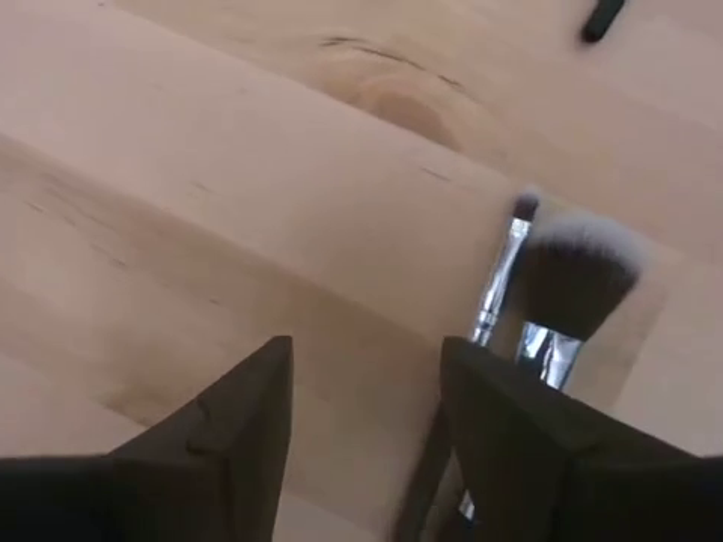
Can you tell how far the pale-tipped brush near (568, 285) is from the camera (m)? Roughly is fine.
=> Around 0.11 metres
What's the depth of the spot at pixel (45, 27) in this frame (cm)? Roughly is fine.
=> Around 11 centimetres
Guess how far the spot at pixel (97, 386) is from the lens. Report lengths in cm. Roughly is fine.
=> Around 12 centimetres
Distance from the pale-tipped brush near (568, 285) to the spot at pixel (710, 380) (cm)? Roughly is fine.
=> Around 5 centimetres
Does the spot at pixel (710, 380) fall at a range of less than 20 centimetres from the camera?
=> Yep
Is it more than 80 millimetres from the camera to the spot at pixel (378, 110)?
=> Yep
